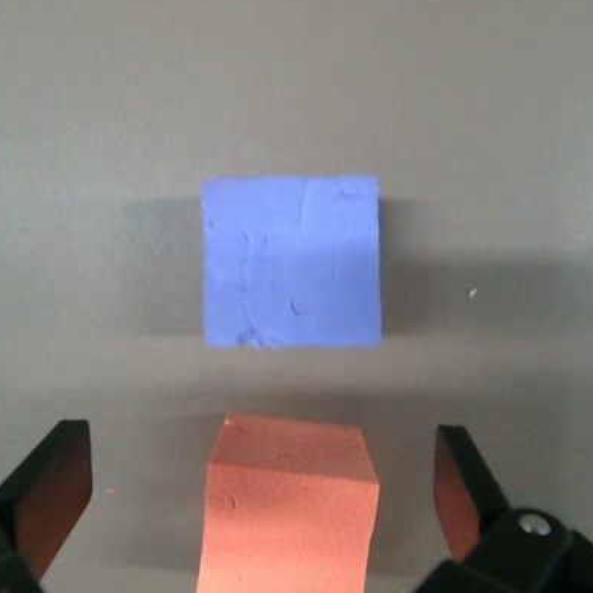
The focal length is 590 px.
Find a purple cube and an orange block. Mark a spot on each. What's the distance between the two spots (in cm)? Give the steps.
Purple cube: pixel (293, 261), depth ≈ 20.4 cm
Orange block: pixel (287, 510), depth ≈ 19.8 cm
Difference in the image plane ≈ 8.5 cm
Depth difference = 20.4 − 19.8 = 0.6 cm
Straight-line distance = √(difference in the image plane² + depth difference²) = √(8.5² + 0.6²) = 8.5 cm
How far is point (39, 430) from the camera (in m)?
0.259
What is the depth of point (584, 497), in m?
0.256
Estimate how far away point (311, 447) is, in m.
0.231
